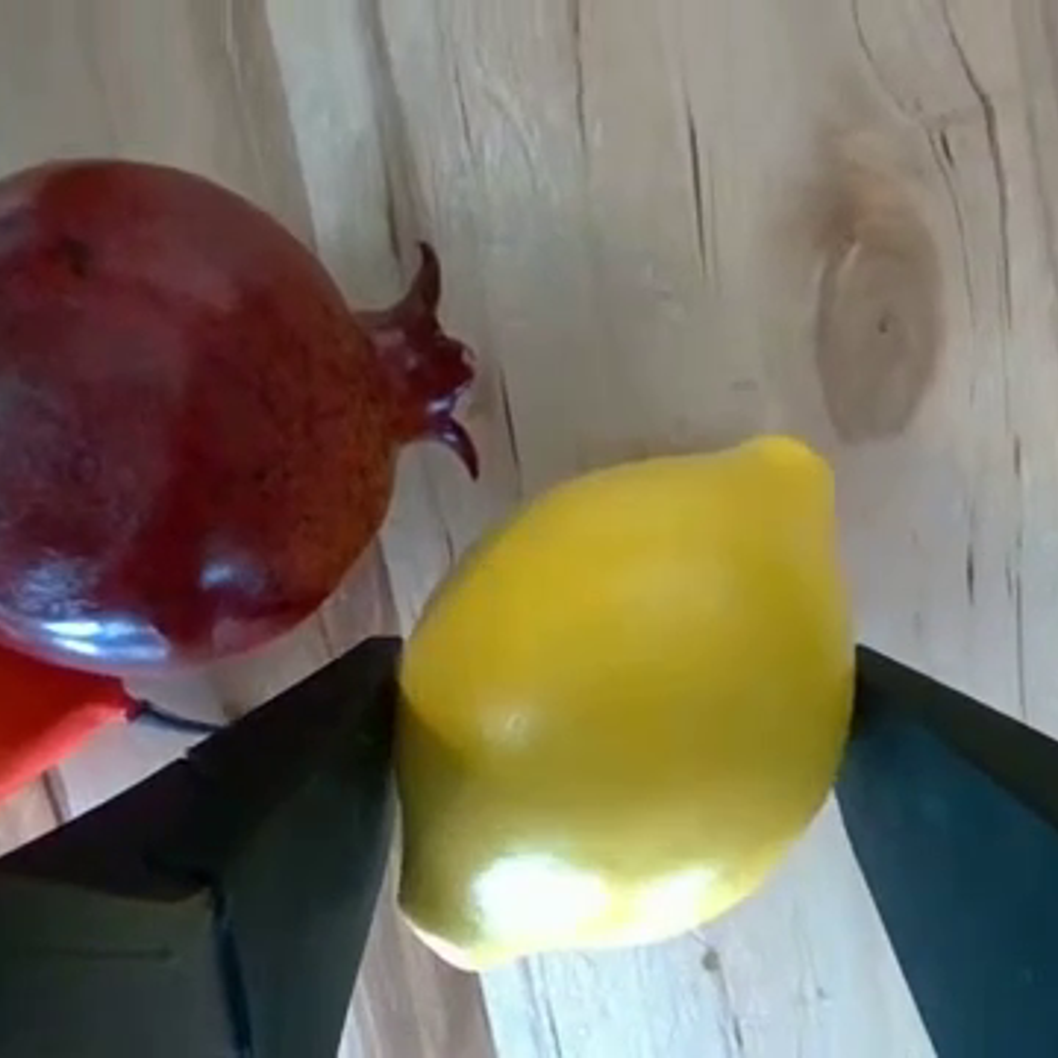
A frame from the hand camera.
Question: If the robot pushed the pomegranate sideways toward the yellow lemon, would it push to the left or right, as seen by the camera?
[A] left
[B] right
Answer: [B] right

Question: One statement says the pomegranate is right of the image centre; another says it is left. Which should be rejected, the second or the first?
[A] the first
[B] the second
Answer: [A] the first

